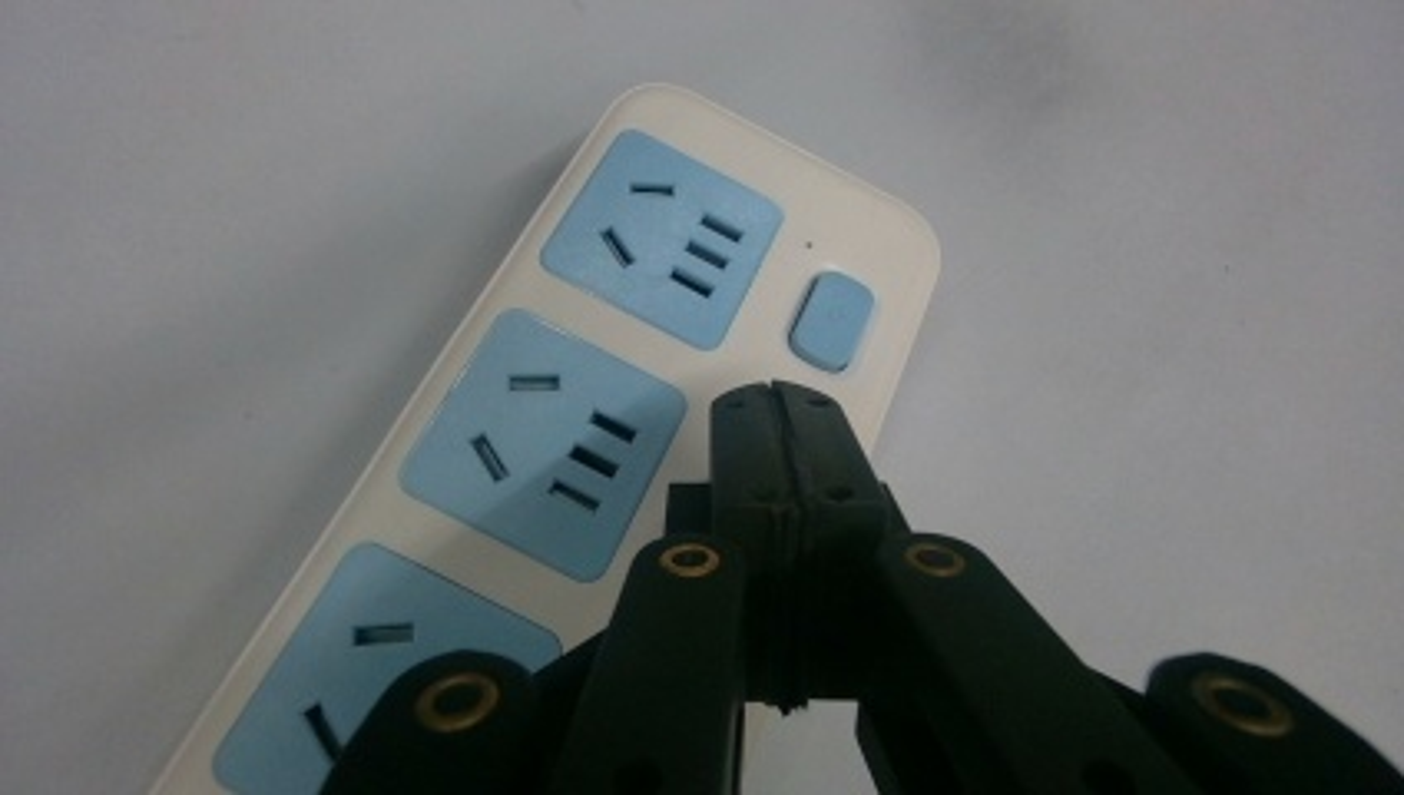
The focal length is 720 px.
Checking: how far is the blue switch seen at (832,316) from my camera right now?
Approximately 13 cm.

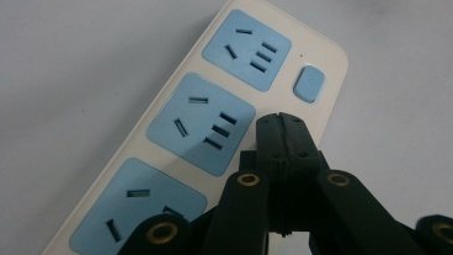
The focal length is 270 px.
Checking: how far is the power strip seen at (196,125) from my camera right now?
Approximately 11 cm.

